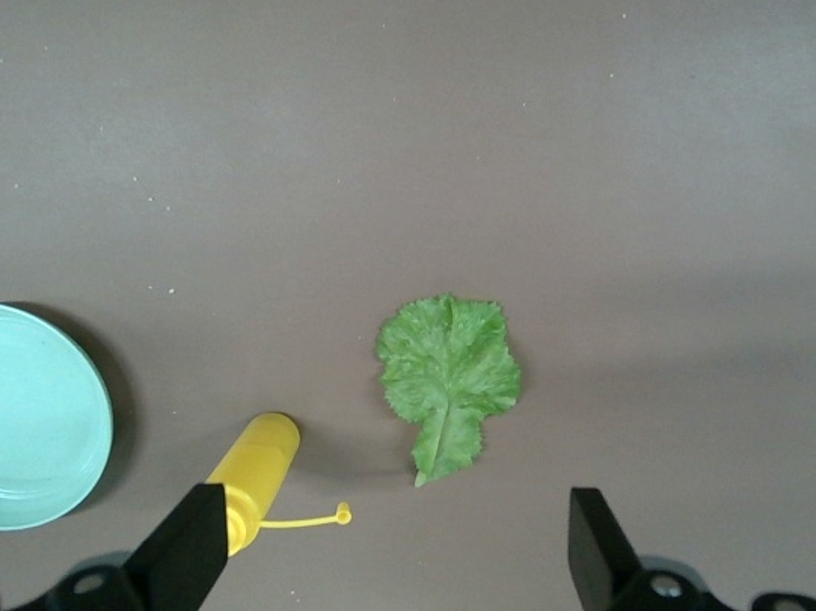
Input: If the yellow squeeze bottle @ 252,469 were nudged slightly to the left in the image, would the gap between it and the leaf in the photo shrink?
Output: No.
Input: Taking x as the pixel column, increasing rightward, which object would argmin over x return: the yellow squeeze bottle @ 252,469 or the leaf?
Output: The yellow squeeze bottle.
